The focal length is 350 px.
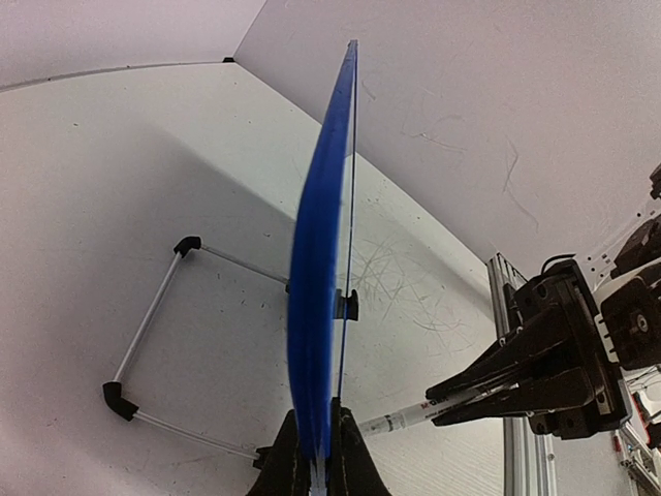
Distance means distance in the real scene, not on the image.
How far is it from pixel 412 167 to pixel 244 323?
550 mm

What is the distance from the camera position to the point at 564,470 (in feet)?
1.18

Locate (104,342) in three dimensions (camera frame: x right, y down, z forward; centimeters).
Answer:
(-14.1, 6.6, 19.3)

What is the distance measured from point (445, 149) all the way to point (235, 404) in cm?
62.4

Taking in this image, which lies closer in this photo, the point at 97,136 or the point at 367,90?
the point at 97,136

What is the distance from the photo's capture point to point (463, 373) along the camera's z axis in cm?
15.8

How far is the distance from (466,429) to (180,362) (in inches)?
11.70

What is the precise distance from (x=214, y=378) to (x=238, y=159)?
0.940 ft

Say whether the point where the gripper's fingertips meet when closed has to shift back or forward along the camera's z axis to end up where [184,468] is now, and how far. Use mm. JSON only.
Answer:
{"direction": "forward", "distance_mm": 74}

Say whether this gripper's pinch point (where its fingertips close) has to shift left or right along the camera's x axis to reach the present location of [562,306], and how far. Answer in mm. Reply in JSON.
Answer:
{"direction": "right", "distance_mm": 128}

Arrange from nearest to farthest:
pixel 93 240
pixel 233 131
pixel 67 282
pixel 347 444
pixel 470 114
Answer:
pixel 347 444 < pixel 67 282 < pixel 93 240 < pixel 233 131 < pixel 470 114

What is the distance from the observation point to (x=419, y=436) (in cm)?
28.2

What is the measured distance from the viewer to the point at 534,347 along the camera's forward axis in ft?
0.50

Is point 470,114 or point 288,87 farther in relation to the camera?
point 288,87

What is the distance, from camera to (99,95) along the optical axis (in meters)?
0.35

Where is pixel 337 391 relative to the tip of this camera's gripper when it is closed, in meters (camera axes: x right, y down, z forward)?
(0.012, 0.071, 0.178)

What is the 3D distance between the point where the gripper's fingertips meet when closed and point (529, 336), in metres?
0.12

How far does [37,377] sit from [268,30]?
763 mm

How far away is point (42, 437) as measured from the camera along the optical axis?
129 mm

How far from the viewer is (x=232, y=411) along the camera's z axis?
213 millimetres

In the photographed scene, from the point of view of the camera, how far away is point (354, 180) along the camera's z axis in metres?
0.59

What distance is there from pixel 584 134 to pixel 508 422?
566 mm

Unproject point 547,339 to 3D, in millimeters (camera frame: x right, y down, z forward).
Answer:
(116, 50, 151)

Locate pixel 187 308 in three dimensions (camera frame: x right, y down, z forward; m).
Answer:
(-0.101, 0.050, 0.249)

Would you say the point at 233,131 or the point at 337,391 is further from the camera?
the point at 233,131

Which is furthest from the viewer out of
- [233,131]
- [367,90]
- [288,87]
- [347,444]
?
[288,87]

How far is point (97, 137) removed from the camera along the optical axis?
30.8cm
